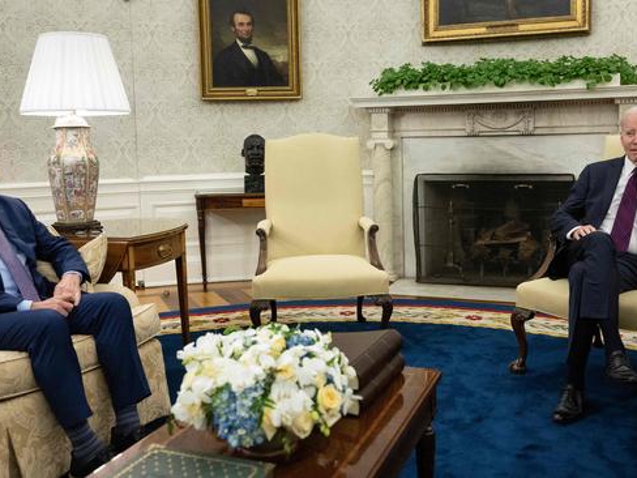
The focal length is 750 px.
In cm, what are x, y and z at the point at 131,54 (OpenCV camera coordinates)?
(-148, -146, 588)

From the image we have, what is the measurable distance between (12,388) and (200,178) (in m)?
3.76

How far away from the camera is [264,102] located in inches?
241

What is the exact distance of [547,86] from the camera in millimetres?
5199

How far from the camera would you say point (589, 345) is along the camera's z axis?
311cm

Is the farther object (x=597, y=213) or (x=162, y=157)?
(x=162, y=157)

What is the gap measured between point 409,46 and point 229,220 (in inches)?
79.8

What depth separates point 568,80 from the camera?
514 cm

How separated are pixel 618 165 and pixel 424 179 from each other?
2342mm

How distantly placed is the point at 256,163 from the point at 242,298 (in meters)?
1.03

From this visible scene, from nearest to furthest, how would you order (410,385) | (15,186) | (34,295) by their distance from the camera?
(410,385)
(34,295)
(15,186)

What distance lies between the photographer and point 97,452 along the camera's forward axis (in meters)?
2.59

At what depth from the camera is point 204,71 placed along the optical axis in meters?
5.96

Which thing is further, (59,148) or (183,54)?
(183,54)

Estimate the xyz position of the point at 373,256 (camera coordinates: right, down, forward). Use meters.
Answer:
(0.32, 0.10, 4.30)

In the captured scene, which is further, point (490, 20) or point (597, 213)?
point (490, 20)

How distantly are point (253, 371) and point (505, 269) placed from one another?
447 cm

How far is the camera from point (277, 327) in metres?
1.84

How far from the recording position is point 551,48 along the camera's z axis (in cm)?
555

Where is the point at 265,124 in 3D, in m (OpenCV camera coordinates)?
(-0.44, -0.94, 6.14)

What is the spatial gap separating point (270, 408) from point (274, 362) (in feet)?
0.32

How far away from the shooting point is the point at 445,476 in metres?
2.61

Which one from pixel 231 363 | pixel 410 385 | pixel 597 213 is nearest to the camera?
pixel 231 363
